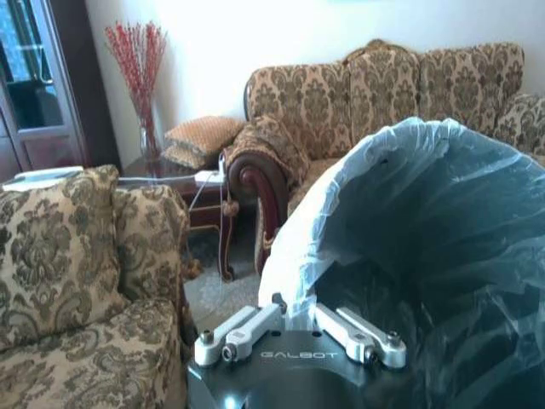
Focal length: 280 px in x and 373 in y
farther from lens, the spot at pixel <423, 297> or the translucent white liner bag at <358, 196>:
the spot at pixel <423, 297>
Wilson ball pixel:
not in the image
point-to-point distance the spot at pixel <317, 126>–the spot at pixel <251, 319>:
6 ft
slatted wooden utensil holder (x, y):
not in the image
